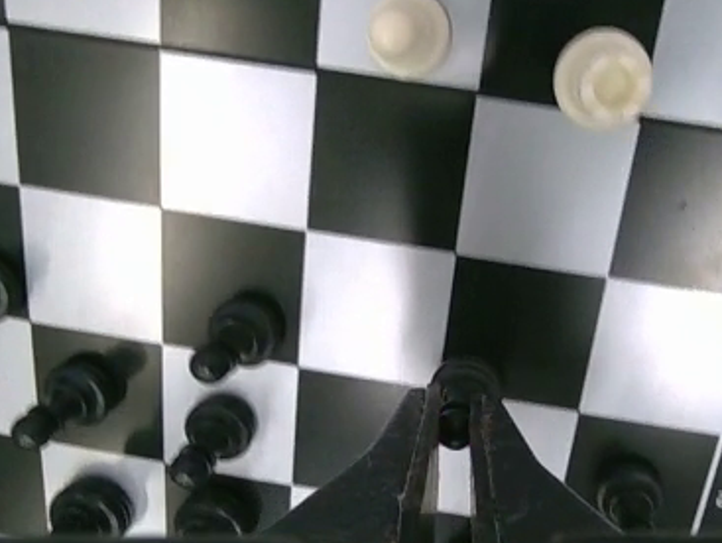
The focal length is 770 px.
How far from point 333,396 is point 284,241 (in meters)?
0.04

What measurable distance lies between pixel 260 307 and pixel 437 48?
6.5 cm

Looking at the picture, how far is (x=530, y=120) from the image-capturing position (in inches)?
5.79

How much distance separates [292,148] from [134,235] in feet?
0.13

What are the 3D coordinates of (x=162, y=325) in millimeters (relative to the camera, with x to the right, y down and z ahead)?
(-44, 12, 178)

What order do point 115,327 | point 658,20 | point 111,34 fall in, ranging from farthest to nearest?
1. point 115,327
2. point 111,34
3. point 658,20

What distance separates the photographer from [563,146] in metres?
0.15

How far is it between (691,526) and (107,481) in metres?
0.14

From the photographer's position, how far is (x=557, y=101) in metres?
0.14

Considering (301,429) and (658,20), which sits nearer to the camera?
(658,20)

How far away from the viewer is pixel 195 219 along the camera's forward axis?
0.553 ft

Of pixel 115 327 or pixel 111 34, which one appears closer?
pixel 111 34

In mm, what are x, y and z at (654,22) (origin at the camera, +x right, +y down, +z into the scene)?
(53, -45, 137)

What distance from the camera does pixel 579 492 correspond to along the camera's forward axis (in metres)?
0.17

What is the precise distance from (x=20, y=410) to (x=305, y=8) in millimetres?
117

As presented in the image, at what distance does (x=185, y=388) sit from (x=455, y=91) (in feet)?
0.30

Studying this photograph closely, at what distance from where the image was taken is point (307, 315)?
170mm

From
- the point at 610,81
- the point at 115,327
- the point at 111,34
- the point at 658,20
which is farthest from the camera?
the point at 115,327

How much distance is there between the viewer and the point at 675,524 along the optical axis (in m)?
0.17

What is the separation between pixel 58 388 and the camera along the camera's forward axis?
0.18m

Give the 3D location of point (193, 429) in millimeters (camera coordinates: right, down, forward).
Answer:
(-37, 35, 175)

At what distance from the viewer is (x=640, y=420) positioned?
0.523 feet

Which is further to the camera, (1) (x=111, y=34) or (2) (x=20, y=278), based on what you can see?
(2) (x=20, y=278)
